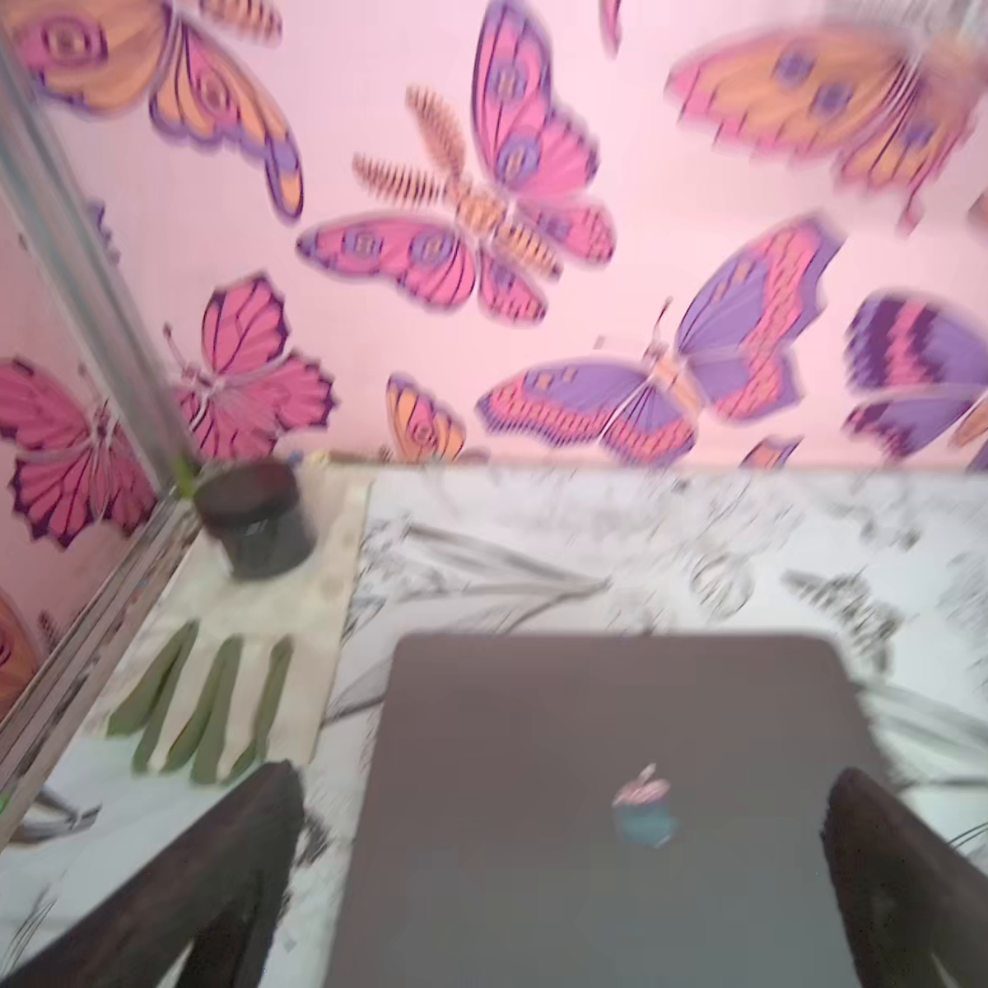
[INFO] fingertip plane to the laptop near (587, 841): 11.8 cm
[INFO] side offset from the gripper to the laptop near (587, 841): 1.2 cm right
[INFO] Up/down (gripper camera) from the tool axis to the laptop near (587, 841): Down
